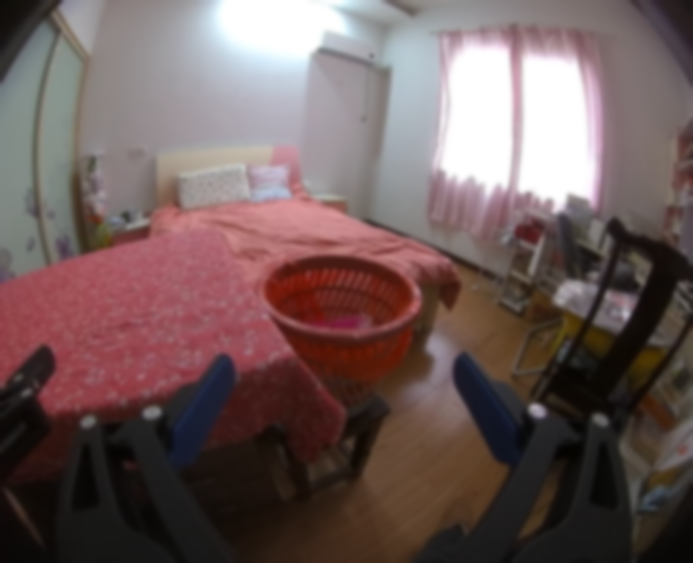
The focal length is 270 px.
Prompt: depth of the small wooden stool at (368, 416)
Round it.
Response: 0.5 m

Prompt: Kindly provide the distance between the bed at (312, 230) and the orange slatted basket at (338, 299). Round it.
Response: 1.1 m

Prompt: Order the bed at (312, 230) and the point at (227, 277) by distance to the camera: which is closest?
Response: The point at (227, 277)

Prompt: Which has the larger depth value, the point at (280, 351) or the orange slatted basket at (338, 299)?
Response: The orange slatted basket at (338, 299)

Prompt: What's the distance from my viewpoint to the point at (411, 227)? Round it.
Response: 3.0 m

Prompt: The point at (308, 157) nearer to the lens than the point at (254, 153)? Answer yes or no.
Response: No

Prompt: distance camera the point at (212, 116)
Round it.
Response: 2.0 m

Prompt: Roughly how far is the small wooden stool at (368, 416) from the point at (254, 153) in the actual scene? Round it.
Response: 2.6 m

